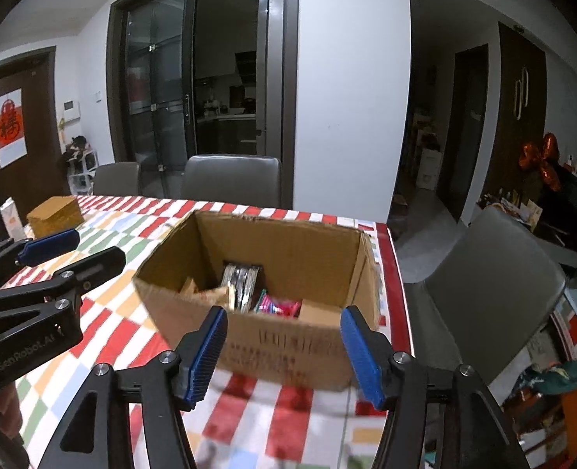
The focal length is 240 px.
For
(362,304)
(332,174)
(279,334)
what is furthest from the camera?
(332,174)

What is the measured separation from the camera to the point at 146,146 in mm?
1632

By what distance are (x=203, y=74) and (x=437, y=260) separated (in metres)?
3.969

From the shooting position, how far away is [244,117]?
312.4cm

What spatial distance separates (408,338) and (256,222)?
28.4cm

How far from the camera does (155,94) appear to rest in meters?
1.378

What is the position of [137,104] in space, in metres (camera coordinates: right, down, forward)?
(-1.190, -1.056, 1.440)

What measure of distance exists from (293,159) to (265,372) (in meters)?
1.255

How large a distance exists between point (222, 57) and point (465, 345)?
407.6cm

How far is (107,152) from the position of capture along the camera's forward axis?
62.92 inches

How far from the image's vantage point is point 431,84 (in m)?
2.706

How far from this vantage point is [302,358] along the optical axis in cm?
19.9

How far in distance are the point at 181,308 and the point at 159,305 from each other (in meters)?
0.030

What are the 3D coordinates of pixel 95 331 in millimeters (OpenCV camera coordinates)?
(-325, 160, 283)

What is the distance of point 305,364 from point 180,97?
5.814 ft

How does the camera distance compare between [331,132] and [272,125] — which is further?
[272,125]

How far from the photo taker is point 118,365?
24.4cm

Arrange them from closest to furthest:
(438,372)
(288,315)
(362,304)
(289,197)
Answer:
(438,372) → (362,304) → (288,315) → (289,197)

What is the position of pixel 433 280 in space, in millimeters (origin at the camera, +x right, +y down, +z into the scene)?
(481, 146, 683)

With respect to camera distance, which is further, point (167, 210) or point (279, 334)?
point (167, 210)

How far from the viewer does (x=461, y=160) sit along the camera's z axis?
2.272 meters

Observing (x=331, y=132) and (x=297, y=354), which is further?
(x=331, y=132)

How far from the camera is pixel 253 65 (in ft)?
9.402
